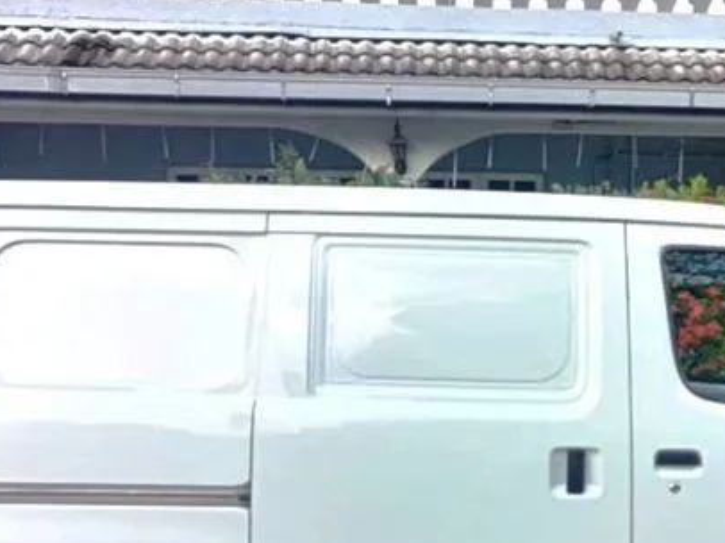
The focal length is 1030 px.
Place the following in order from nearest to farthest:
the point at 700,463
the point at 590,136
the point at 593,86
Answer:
the point at 700,463 → the point at 593,86 → the point at 590,136

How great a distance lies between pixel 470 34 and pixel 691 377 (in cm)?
569

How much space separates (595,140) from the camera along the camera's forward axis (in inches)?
358

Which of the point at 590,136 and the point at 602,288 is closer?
the point at 602,288

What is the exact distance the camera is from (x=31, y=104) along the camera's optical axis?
784 cm

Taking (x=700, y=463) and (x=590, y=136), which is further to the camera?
(x=590, y=136)

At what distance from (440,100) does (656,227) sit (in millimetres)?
4220

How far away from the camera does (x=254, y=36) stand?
27.4 ft

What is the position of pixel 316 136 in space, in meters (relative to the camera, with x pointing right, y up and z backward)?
(-0.32, 1.01, -7.99)

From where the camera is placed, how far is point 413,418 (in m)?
3.19

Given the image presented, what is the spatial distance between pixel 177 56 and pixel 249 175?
1040 millimetres

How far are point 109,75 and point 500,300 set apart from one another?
489cm

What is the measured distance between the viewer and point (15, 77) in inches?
297

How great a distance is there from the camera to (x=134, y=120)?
27.0 ft

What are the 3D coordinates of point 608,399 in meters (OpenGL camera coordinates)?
(0.76, -0.40, -3.15)

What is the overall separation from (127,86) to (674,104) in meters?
3.80

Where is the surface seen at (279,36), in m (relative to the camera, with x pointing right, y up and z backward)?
(-0.62, 1.83, -8.35)

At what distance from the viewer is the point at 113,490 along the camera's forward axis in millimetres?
3276

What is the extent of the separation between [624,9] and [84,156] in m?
4.79

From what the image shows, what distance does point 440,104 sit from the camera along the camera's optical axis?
7.41 m

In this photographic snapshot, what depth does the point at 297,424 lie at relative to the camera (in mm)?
3228

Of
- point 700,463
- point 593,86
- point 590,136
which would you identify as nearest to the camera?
point 700,463
